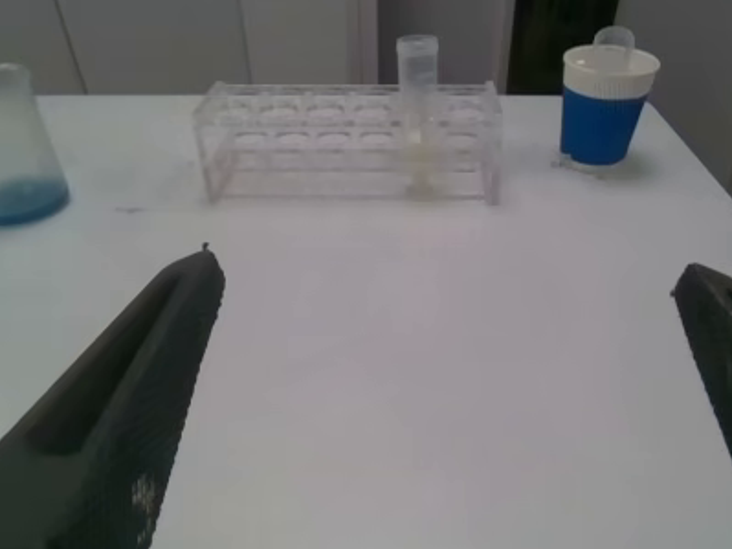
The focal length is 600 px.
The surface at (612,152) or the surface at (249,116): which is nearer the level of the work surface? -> the surface at (612,152)
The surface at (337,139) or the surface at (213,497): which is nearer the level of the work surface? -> the surface at (213,497)
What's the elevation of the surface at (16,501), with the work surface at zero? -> 18.8 cm
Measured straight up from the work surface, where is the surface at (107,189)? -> 0.0 cm
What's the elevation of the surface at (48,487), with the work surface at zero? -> 18.8 cm
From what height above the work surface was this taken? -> 25.0 cm
